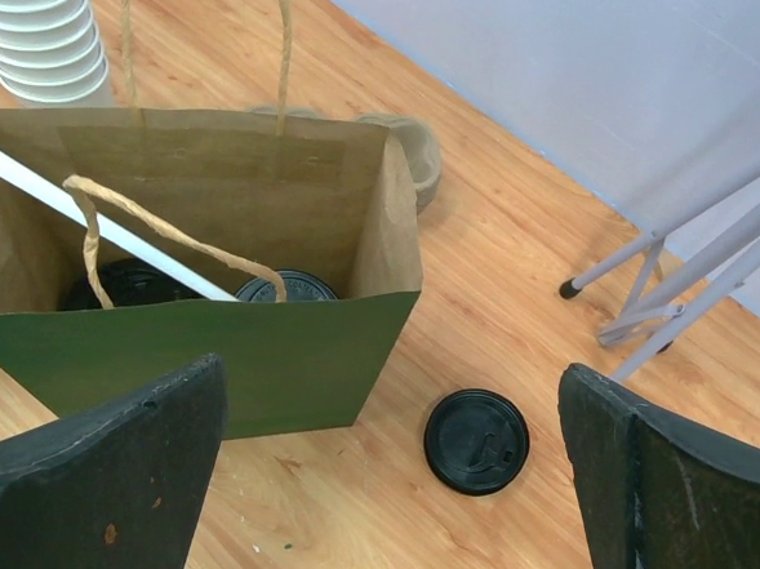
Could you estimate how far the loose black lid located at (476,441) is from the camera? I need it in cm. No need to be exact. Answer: 50 cm
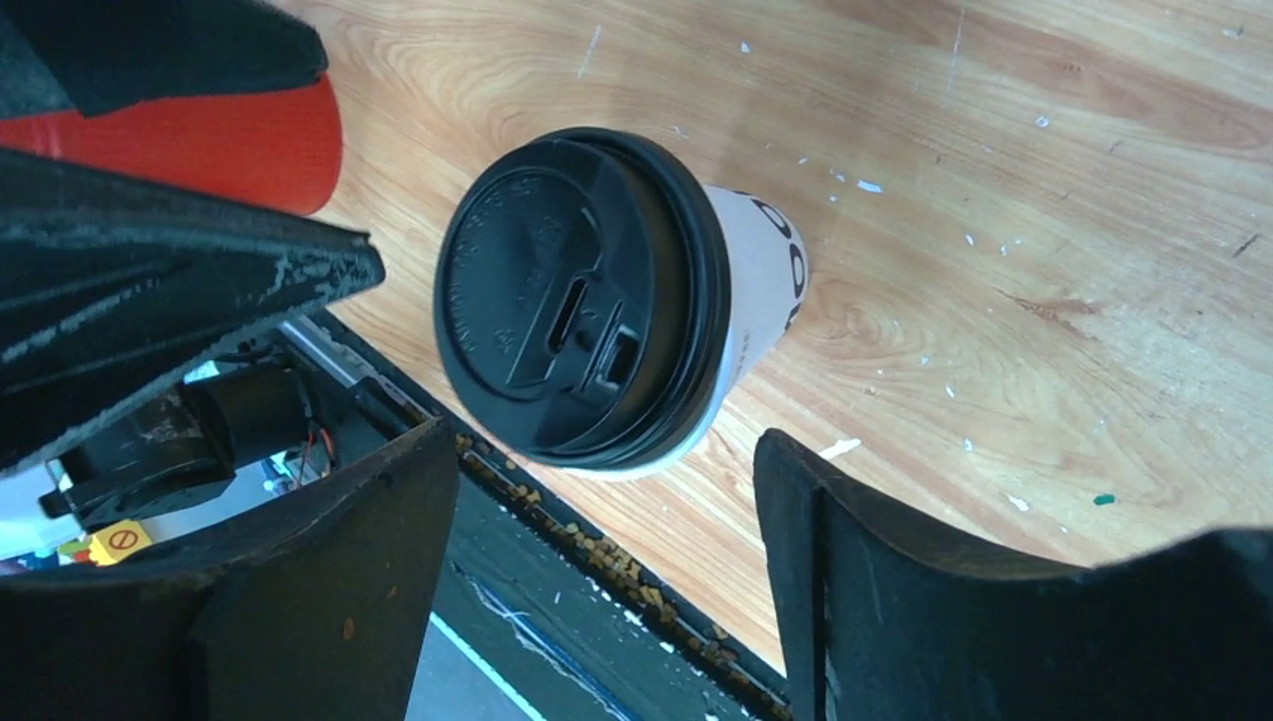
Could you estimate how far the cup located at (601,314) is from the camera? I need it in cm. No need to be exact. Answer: 15 cm
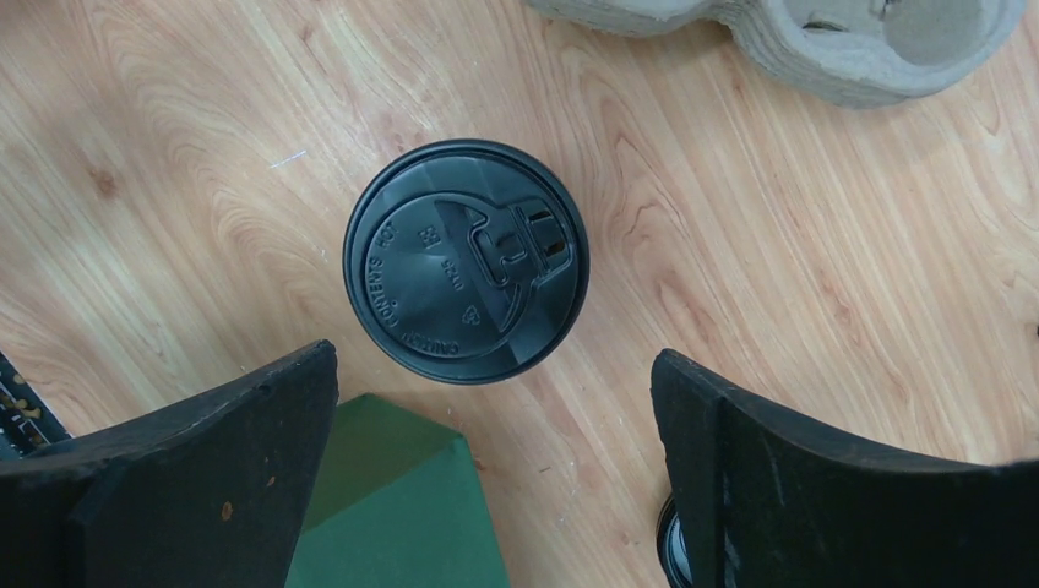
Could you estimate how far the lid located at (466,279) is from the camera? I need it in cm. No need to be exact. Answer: 18 cm
